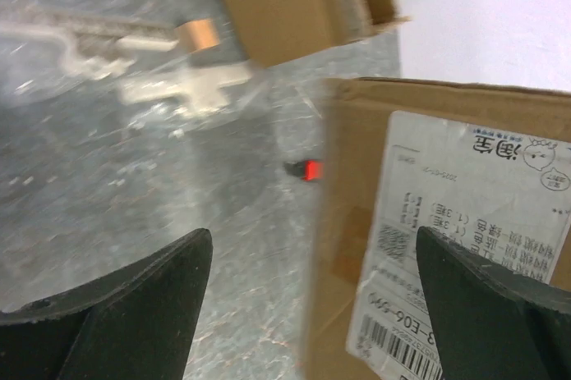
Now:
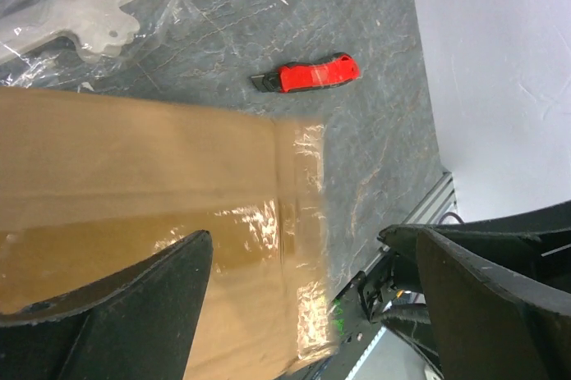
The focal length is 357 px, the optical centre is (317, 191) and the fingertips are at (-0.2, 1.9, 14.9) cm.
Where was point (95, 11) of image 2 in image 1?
[203, 87]
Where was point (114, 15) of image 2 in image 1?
[213, 92]
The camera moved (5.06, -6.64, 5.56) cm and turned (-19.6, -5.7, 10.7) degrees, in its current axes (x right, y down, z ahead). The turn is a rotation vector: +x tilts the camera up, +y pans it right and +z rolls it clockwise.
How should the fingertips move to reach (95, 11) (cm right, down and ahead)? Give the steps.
Match in image 1: (203, 87)
Lens distortion: small
Corrected for the turn = (203, 87) rotated by (19.6, 5.7, -10.7) degrees = (194, -35)
Shift in x = 194 − 95 = 99 px
Pixels from centre = 194 − 317 = -123 px
Depth = (focal length × move right − pixels from centre × move ahead) ÷ shift = (357 × 5.06 − (-123) × 5.56) ÷ 99 = (1806.42 − (-683.88)) ÷ 99 = 2490.3 ÷ 99 = 25.2 cm
Right of the camera ≈ -15.9 cm
Down from the camera ≈ -12.9 cm
Offset = (right, down, depth) − fingertips = (-15.9, -12.9, 25.2) − (-0.2, 1.9, 14.9) = (-15.7, -14.8, 10.3) cm
Between the fingers? no
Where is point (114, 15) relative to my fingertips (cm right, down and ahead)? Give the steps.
Match in image 1: (213, 92)
Lens distortion: small
Corrected for the turn = (213, 92) rotated by (19.6, 5.7, -10.7) degrees = (206, -31)
Shift in x = 206 − 114 = 92 px
Pixels from centre = 206 − 317 = -111 px
Depth = (focal length × move right − pixels from centre × move ahead) ÷ shift = (357 × 5.06 − (-111) × 5.56) ÷ 92 = (1806.42 − (-617.16)) ÷ 92 = 2423.58 ÷ 92 = 26.3 cm
Right of the camera ≈ -15.1 cm
Down from the camera ≈ -13.2 cm
Offset = (right, down, depth) − fingertips = (-15.1, -13.2, 26.3) − (-0.2, 1.9, 14.9) = (-14.9, -15.1, 11.4) cm
Between the fingers? no
